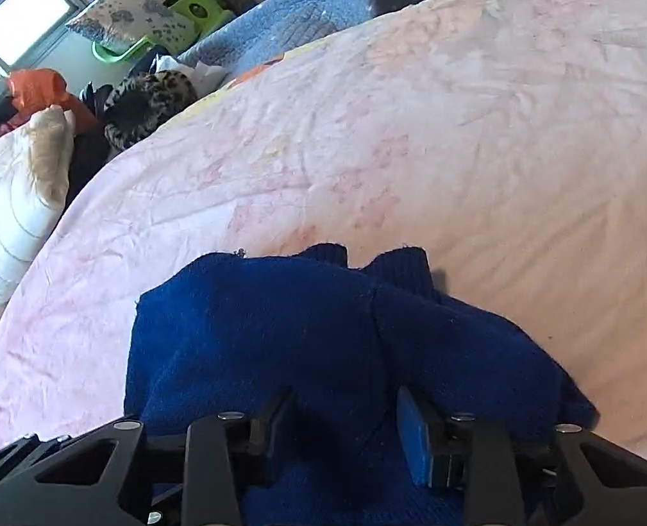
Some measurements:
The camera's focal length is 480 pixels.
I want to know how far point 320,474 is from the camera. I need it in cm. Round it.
13cm

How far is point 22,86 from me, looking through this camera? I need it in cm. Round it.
81cm

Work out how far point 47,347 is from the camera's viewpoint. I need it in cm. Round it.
40cm

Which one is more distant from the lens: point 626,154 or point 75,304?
point 75,304

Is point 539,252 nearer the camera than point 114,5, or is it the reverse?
point 539,252

